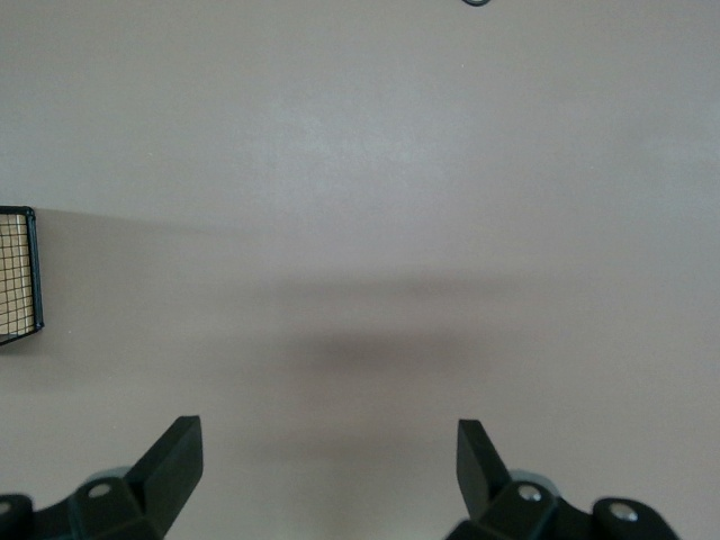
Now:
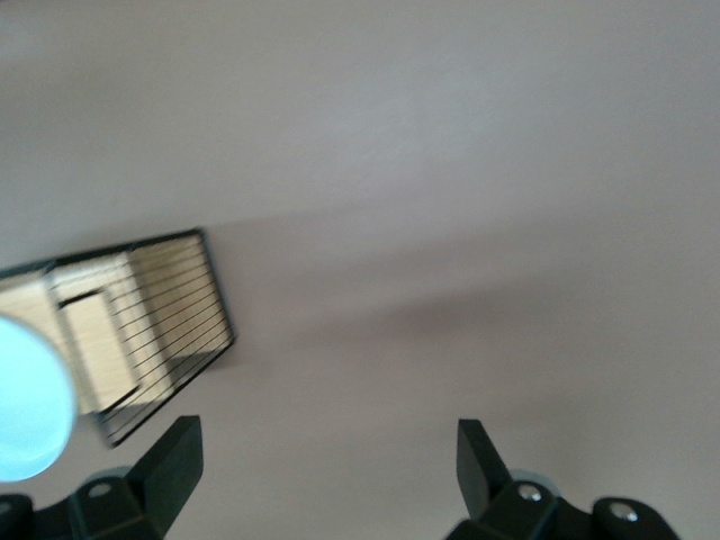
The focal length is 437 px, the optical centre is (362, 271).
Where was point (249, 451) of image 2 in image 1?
[27, 446]
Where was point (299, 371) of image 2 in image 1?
[101, 374]
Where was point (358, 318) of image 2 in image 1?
[170, 335]
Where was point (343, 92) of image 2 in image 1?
[202, 120]
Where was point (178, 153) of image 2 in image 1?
[21, 129]
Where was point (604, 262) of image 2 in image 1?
[403, 335]
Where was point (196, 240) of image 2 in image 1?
[20, 220]
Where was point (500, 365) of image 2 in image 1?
[294, 407]
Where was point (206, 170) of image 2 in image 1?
[48, 154]
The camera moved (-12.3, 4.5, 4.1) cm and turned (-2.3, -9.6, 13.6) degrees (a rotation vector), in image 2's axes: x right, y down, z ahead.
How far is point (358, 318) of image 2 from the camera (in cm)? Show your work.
In image 1: (170, 335)
Lens distortion: small
Corrected for the turn = (170, 335) rotated by (2.3, 9.6, -13.6) degrees = (269, 347)
Shift in x = 269 − 358 = -89 px
Pixels from centre = 269 − 362 = -93 px
Depth = (focal length × move right − pixels from centre × move ahead) ÷ shift = (437 × (-12.3) − (-93) × 4.1) ÷ (-89) = (-5375.1 − (-381.3)) ÷ (-89) = -4993.8 ÷ (-89) = 56.1 cm
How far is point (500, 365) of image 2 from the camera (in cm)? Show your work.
In image 1: (294, 407)
Lens distortion: small
Corrected for the turn = (294, 407) rotated by (2.3, 9.6, -13.6) degrees = (399, 391)
Shift in x = 399 − 500 = -101 px
Pixels from centre = 399 − 362 = 37 px
Depth = (focal length × move right − pixels from centre × move ahead) ÷ shift = (437 × (-12.3) − 37 × 4.1) ÷ (-101) = (-5375.1 − 151.7) ÷ (-101) = -5526.8 ÷ (-101) = 54.7 cm
